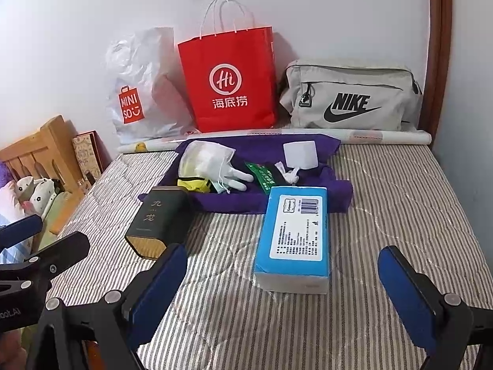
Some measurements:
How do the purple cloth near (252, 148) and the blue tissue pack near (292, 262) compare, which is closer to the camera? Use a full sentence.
Comparing the purple cloth near (252, 148) with the blue tissue pack near (292, 262), the nearer to the camera is the blue tissue pack.
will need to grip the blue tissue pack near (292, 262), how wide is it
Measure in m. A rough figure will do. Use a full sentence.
Width-wise, the blue tissue pack near (292, 262) comes in at 0.09 m.
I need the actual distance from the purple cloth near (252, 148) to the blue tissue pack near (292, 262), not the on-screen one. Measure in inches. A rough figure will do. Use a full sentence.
In the real scene, the purple cloth near (252, 148) and the blue tissue pack near (292, 262) are separated by 14 in, point to point.
